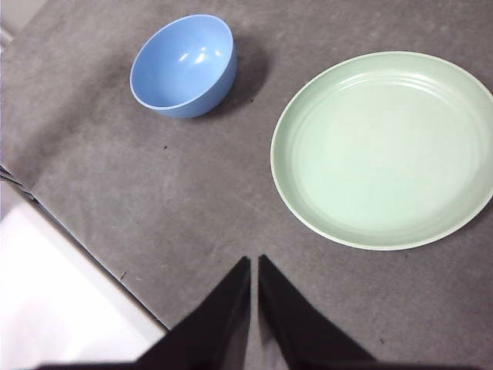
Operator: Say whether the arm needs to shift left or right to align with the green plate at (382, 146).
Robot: Right.
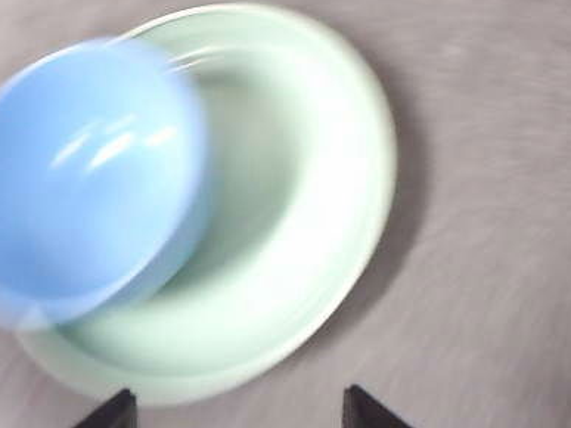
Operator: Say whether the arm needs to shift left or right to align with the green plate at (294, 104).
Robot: Right.
